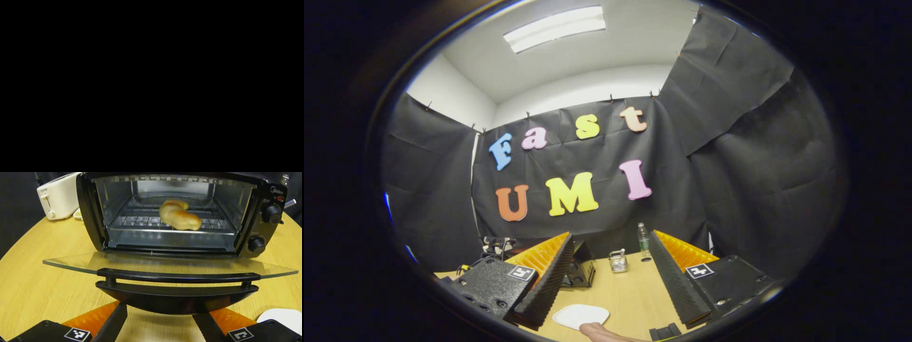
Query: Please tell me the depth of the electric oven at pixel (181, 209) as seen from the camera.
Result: 215 mm
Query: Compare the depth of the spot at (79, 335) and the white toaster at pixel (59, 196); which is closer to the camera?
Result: the spot at (79, 335)
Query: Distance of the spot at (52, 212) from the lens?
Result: 374 mm
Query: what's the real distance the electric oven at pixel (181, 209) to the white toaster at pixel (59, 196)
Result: 393 mm
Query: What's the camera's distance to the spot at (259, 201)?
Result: 143 mm
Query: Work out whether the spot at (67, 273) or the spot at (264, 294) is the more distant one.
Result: the spot at (67, 273)
